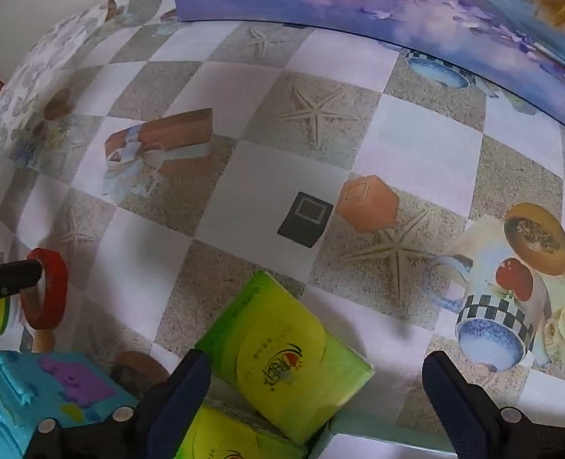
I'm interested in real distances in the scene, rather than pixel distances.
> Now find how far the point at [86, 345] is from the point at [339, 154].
196 mm
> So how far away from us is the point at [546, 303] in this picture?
114 mm
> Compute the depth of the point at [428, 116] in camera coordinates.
157 mm
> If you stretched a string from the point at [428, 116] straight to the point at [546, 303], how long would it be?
130 mm
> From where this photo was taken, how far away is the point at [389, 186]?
148 mm
